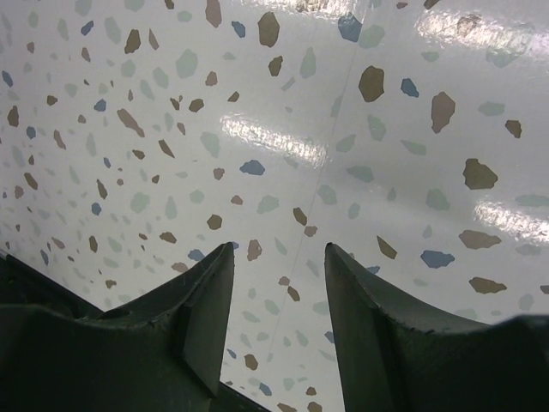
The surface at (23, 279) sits 42.6 centimeters from the camera.
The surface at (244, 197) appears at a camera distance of 25.2 centimeters.
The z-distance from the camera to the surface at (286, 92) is 21.1 centimeters.
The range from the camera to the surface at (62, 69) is 28.3 centimeters.
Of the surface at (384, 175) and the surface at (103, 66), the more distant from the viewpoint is the surface at (103, 66).
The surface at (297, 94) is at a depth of 20.9 centimeters.
